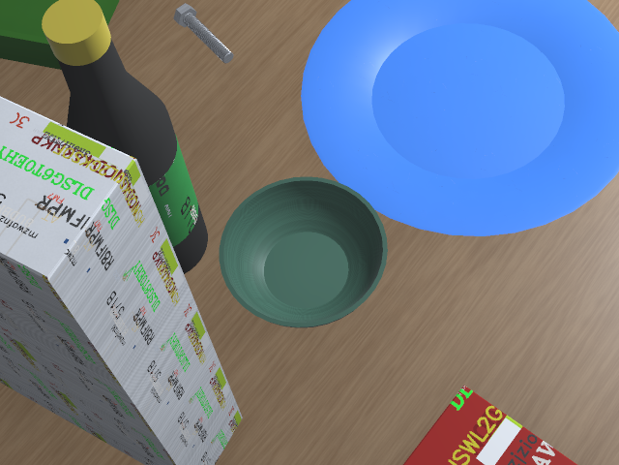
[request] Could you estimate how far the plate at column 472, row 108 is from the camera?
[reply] 70.9 cm
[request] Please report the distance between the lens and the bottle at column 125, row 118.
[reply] 52.5 cm
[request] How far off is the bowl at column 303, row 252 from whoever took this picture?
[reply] 66.4 cm
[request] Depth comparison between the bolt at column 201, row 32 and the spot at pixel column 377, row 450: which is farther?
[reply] The bolt at column 201, row 32
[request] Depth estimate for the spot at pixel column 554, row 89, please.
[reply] 71.2 cm
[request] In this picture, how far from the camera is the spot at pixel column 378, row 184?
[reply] 67.5 cm
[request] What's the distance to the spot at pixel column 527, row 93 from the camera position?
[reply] 71.2 cm
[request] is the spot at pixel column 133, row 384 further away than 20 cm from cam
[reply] Yes
